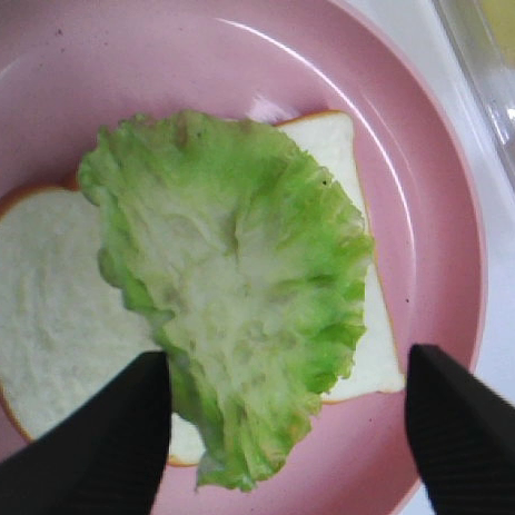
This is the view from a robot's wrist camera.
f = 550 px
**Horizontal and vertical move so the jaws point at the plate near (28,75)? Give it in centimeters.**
Left: 7.7 cm; up: 6.0 cm

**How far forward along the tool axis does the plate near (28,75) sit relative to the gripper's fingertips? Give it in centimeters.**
7.5 cm

